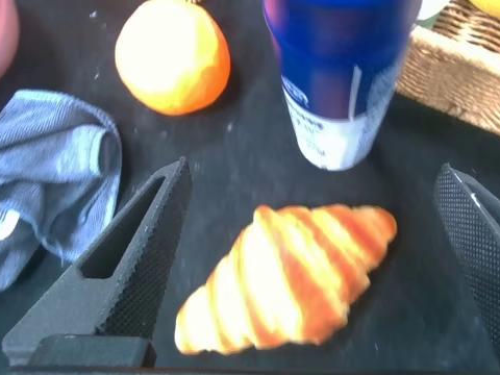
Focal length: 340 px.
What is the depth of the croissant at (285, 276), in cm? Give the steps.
True size ≈ 7.6 cm
Endpoints: (284, 208), (286, 341)
Size in pixels = √((286 - 284)² + (341 - 208)²) = 133 px
Distance = focal length · true size / size in pixels = 340 · 7.6 / 133 = 19.4 cm
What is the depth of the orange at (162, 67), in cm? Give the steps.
True size ≈ 7.1 cm
Endpoints: (134, 96), (212, 19)
Size in pixels = √((212 - 134)² + (96 - 19)²) = 110 px
Distance = focal length · true size / size in pixels = 340 · 7.1 / 110 = 21.9 cm
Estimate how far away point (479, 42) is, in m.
0.228
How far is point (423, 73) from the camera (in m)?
0.202
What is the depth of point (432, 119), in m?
0.231
